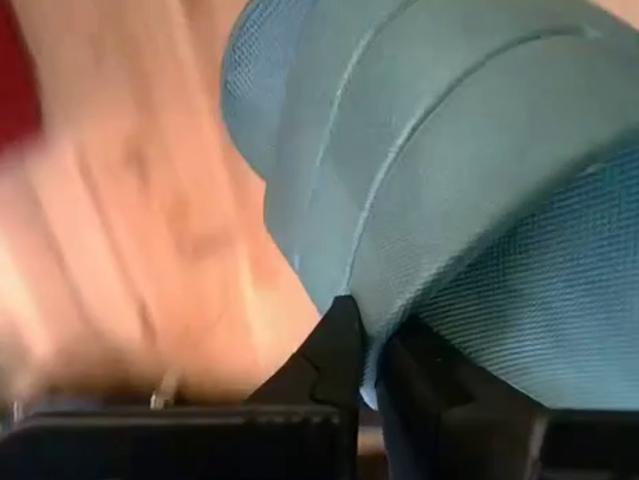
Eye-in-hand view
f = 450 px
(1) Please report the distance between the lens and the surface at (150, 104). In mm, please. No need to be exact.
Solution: 236 mm.
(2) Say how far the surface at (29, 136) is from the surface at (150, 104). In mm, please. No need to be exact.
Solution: 72 mm.
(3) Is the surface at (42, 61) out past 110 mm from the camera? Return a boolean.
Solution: True
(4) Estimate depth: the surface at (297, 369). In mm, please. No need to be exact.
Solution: 69 mm.
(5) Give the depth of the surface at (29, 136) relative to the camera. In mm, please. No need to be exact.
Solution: 247 mm.
